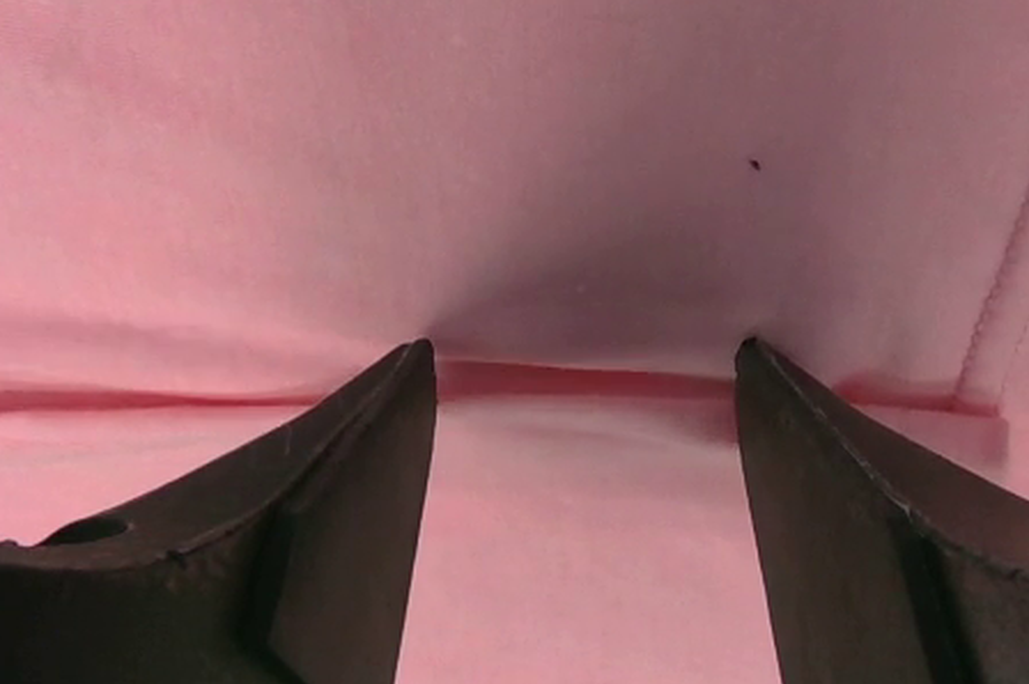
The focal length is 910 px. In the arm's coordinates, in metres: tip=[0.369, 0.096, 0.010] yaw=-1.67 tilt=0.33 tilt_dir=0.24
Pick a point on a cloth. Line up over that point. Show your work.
Cloth: pixel (586, 42)
Going straight down, the gripper lands at: (585, 360)
Error right in the image ≈ 0.001 m
Error up in the image ≈ 0.055 m
Image right, in the arm's axes = (cos(yaw), sin(yaw)) = (cos(-1.67), sin(-1.67)) = (-0.099, -0.995)
Image up, in the arm's axes = (-sin(yaw), cos(yaw)) = (0.995, -0.099)
Move = error right × image right + error up × image up = 0.001 × (-0.099, -0.995) + 0.055 × (0.995, -0.099) = (0.055, -0.006) m
New position = tip + move = (0.369, 0.096) + (0.055, -0.006) = (0.424, 0.090) m
Distance to move = √(0.055² + (-0.006)²) = 0.055 m
Lined up already (within 0.02 m)? 0.055 ≥ 0.02, so no
